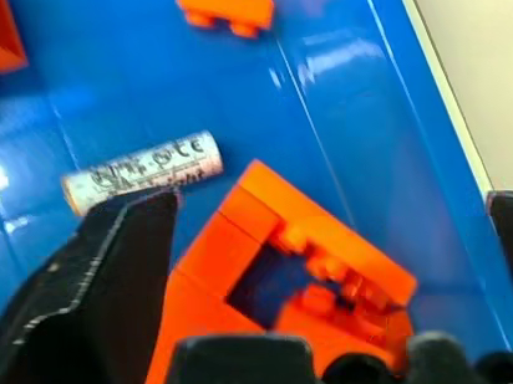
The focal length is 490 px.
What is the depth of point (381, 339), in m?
0.150
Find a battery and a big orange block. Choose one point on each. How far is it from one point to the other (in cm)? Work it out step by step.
Battery: pixel (188, 159), depth ≈ 15.4 cm
Big orange block: pixel (208, 0), depth ≈ 15.7 cm
Gap across the image ≈ 5.2 cm
Depth gap = 15.7 - 15.4 = 0.3 cm
Distance = sqrt(gap across the image^2 + depth gap^2) = sqrt(5.2^2 + 0.3^2) = 5.2 cm
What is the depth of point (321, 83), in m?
0.166
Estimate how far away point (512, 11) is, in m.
0.211
